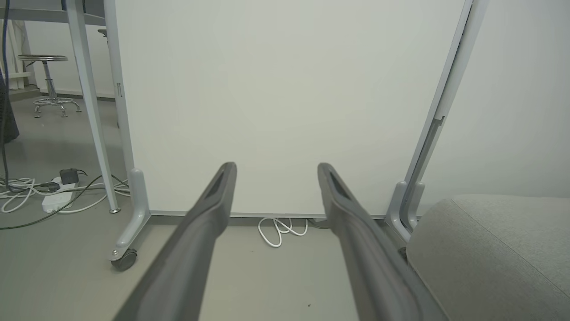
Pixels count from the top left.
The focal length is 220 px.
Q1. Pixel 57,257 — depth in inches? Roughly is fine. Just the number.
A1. 25

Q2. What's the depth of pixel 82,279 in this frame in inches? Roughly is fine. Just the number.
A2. 23

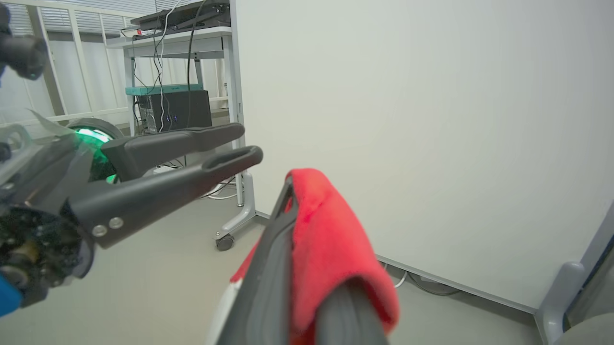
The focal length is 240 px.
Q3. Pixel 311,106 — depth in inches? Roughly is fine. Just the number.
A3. 27

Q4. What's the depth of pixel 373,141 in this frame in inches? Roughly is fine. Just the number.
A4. 25

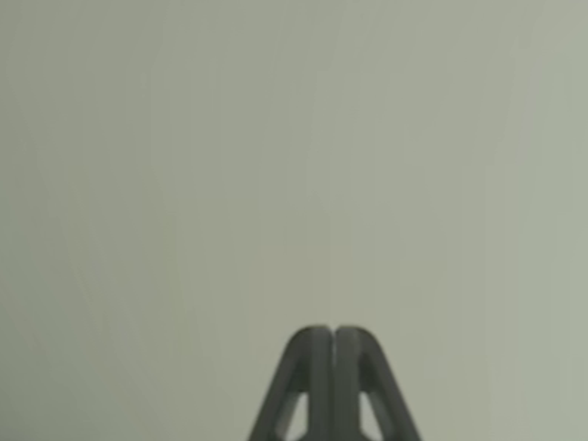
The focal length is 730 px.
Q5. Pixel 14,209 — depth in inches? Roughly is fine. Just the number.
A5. 29

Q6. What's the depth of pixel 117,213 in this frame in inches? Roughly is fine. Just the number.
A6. 29

